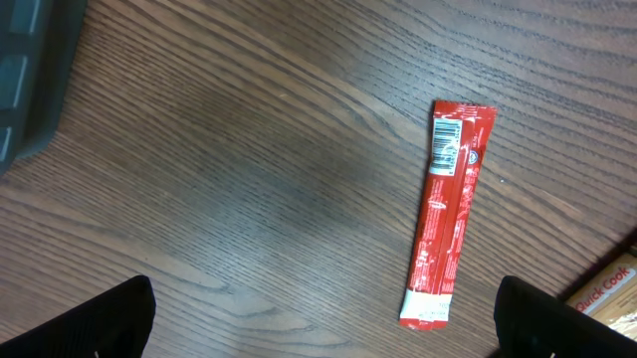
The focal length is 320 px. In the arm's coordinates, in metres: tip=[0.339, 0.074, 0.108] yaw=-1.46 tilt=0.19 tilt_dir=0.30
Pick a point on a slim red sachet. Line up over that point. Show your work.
Slim red sachet: at (463, 120)
Where the gripper would land: (325, 183)
Error right in the image ≈ 0.080 m
Error up in the image ≈ 0.041 m
Image right, in the arm's axes = (cos(yaw), sin(yaw)) = (cos(-1.46), sin(-1.46)) = (0.111, -0.994)
Image up, in the arm's axes = (-sin(yaw), cos(yaw)) = (0.994, 0.111)
Move = error right × image right + error up × image up = 0.080 × (0.111, -0.994) + 0.041 × (0.994, 0.111) = (0.050, -0.075) m
Goal = tip + move = (0.339, 0.074) + (0.050, -0.075) = (0.389, -0.001) m
Length of the move = √(0.050² + (-0.075)²) = 0.090 m
Lined up before moving (within 0.02 m)? 0.090 ≥ 0.02, so no
